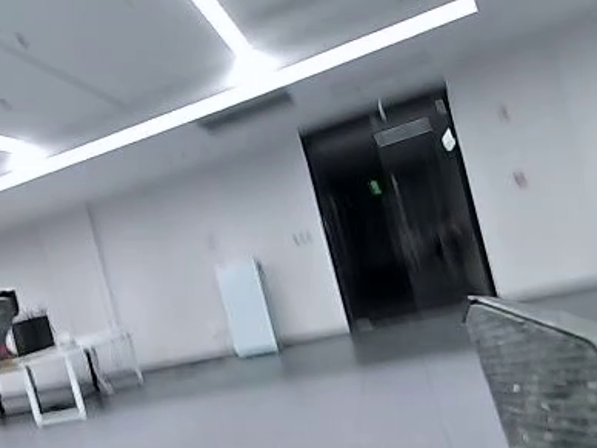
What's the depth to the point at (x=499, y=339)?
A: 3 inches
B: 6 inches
A
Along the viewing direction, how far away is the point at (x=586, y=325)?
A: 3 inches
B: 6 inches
A
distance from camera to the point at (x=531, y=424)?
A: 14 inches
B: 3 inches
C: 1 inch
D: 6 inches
B
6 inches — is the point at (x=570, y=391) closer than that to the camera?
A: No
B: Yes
B
